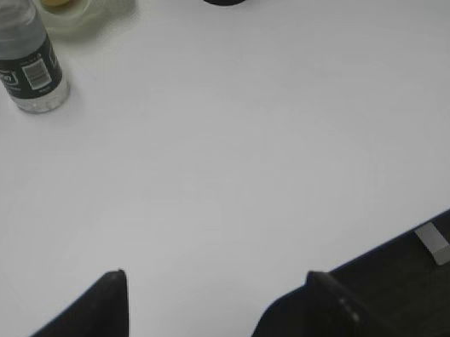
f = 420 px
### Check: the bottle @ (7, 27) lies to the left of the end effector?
yes

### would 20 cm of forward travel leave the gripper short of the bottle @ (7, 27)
yes

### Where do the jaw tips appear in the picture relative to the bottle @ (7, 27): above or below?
below

